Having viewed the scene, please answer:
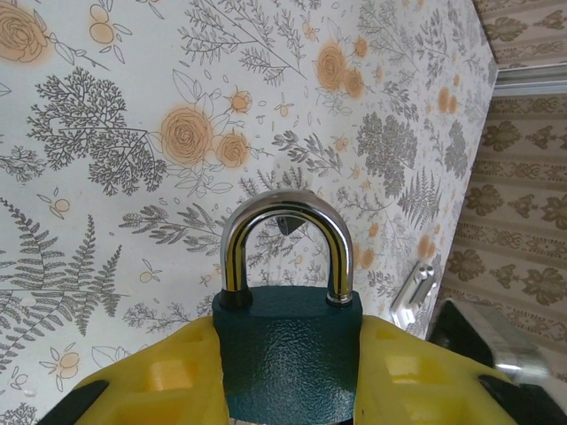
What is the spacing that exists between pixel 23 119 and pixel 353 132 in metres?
0.30

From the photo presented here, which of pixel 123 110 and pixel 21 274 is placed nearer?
pixel 21 274

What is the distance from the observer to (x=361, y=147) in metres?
0.40

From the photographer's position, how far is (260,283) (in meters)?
0.33

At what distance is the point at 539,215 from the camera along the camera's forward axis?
646 mm

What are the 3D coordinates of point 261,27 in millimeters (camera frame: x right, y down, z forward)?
(-20, -149, 274)

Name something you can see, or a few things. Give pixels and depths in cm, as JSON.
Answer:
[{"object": "shiny shackle", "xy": [283, 204], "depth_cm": 7.7}]

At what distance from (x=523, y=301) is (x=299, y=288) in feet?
2.31

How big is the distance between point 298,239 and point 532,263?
20.89 inches

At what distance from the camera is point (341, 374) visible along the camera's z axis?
8.6 cm

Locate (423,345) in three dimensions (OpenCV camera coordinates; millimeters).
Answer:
(29, 29, 74)

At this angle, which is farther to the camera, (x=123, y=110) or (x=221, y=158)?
(x=221, y=158)

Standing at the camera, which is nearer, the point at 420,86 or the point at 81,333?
the point at 81,333

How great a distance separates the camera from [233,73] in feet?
0.87

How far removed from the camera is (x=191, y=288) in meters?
0.27

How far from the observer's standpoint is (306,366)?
0.08 meters

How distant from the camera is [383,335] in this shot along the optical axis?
0.262 ft

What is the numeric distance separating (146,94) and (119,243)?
0.323 ft
